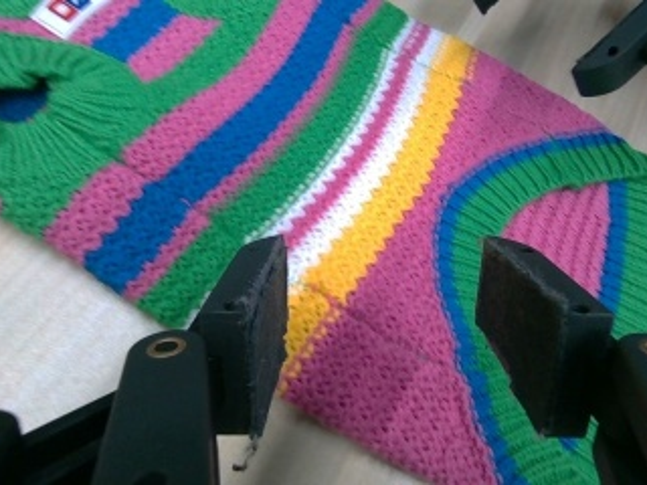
Is the distance from the camera to the surface at (273, 326) greater than the distance to the surface at (383, 308)? No
Tell me the distance from the viewpoint to the surface at (207, 273). ~13.0 cm
Guess how far the surface at (552, 441) is from the lens. ~12.4 cm
At what distance from the camera does the surface at (47, 306) appear? ~12.4 cm
Tell me the distance between the camera and the surface at (197, 219). ~13.5 cm
